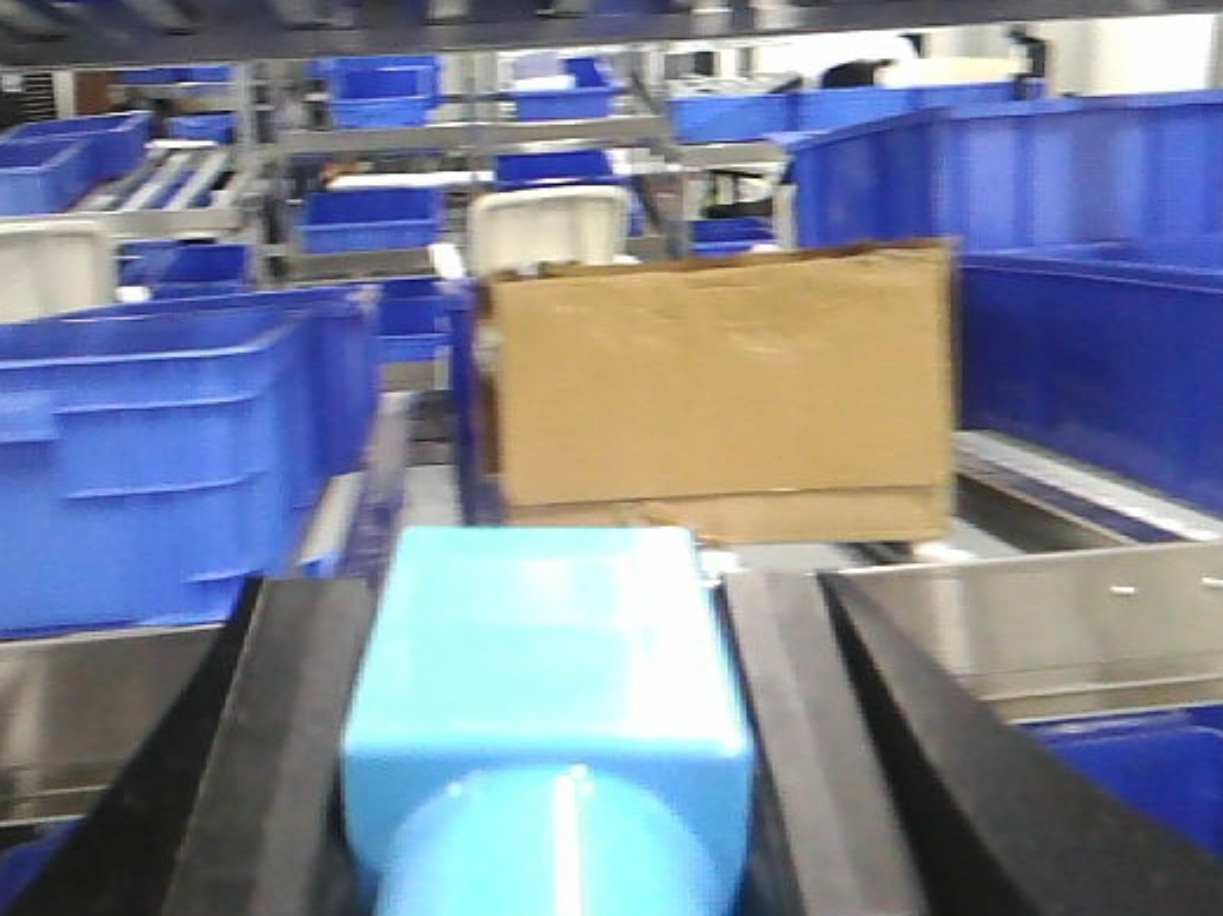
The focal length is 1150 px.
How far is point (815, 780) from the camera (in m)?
0.088
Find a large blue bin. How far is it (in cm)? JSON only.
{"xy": [1050, 170], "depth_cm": 102.5}
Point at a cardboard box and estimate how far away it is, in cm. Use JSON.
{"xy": [759, 398], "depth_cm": 74.7}
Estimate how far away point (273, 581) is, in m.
0.110
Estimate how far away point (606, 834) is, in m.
0.081
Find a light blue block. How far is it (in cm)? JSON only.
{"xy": [550, 733], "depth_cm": 8.6}
